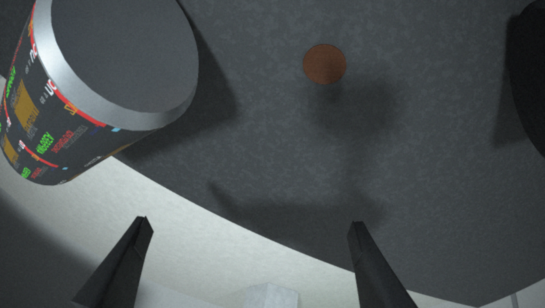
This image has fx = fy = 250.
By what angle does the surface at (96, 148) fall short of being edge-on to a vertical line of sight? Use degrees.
51 degrees
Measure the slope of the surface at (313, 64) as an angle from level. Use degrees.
0 degrees
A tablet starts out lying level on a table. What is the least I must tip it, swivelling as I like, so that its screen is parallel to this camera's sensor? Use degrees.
45 degrees
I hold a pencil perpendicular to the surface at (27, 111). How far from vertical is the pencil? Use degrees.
9 degrees
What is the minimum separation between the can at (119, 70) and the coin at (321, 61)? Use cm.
4.7 cm
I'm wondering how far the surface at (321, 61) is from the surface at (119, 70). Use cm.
8.4 cm
